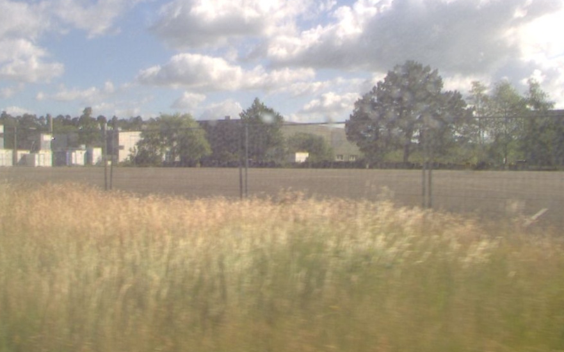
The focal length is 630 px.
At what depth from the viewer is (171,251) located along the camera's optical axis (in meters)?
6.86

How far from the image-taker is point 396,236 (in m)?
6.37

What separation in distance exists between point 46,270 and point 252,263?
6.99 feet

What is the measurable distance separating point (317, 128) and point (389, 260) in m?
6.10

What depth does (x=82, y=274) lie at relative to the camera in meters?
5.92

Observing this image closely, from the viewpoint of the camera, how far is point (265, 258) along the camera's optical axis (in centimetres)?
553

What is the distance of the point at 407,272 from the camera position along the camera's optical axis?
18.6 ft

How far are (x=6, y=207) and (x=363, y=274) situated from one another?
5.95 meters

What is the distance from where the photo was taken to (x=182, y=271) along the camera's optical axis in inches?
209

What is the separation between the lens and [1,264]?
6380mm

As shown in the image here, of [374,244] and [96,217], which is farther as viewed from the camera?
[96,217]

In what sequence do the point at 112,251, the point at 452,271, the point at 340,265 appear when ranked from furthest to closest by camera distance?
the point at 112,251
the point at 452,271
the point at 340,265

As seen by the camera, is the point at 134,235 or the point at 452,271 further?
the point at 134,235

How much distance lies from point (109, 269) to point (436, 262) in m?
3.36

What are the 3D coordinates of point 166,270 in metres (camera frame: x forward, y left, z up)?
(5.19, 0.97, -0.76)

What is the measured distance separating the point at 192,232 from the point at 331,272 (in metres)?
2.39

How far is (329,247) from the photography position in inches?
237

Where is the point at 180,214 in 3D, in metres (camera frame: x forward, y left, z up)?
(7.45, 1.22, -0.44)

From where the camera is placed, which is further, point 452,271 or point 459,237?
point 459,237

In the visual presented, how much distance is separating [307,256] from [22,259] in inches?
119

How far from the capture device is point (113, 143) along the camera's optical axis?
13.7 metres

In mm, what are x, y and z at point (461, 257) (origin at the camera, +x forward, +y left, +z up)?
(6066, -1645, -732)

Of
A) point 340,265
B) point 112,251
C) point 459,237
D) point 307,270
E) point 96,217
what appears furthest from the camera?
point 96,217
